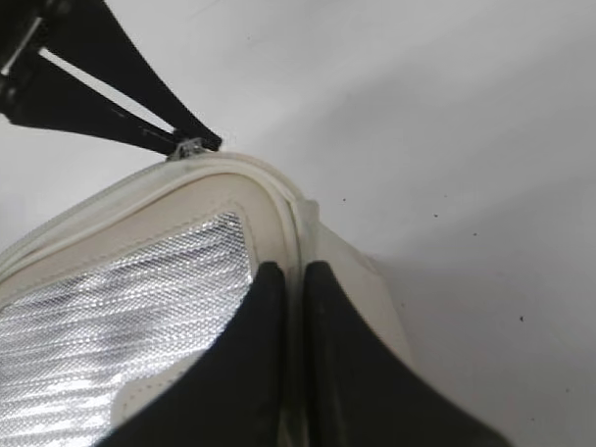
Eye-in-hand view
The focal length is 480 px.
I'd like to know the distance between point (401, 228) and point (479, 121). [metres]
Around 0.074m.
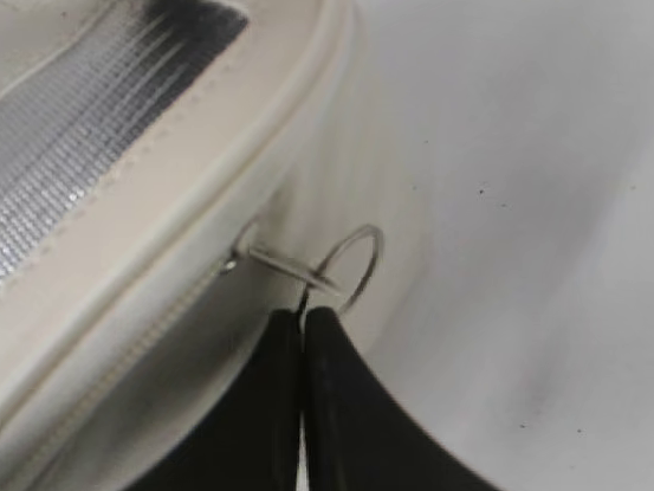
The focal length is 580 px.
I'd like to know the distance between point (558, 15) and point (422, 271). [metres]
Around 0.106m.
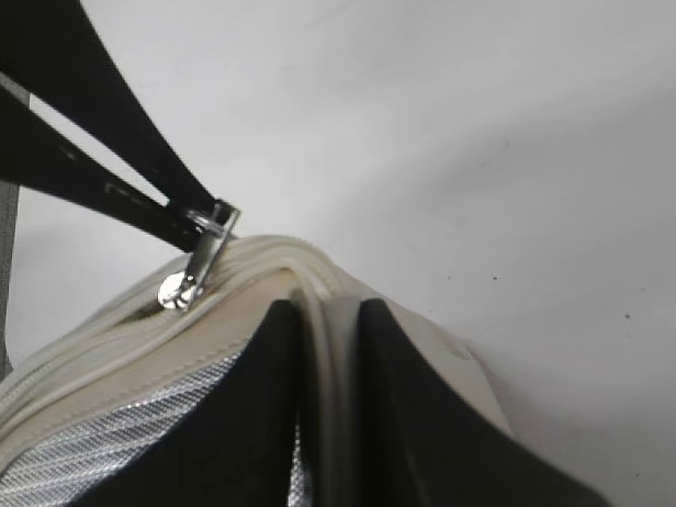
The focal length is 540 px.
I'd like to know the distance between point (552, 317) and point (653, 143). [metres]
Around 0.086m.
